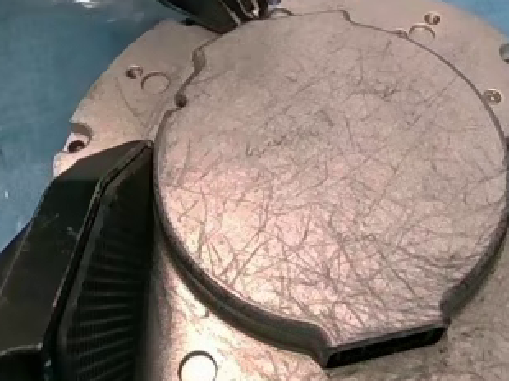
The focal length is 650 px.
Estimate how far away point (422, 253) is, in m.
0.087
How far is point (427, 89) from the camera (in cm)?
10.3
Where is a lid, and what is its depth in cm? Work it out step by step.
Position in the image: (330, 179)
Edge pixels: (176, 110), (483, 264)
Size in the image = sqrt((483 - 176)^2 + (264 - 110)^2) = 343 px
Physical size: about 5.0 cm
Distance = focal length * physical size / size in the image = 650 * 5.0 / 343 = 9.5 cm
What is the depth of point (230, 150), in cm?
9.7
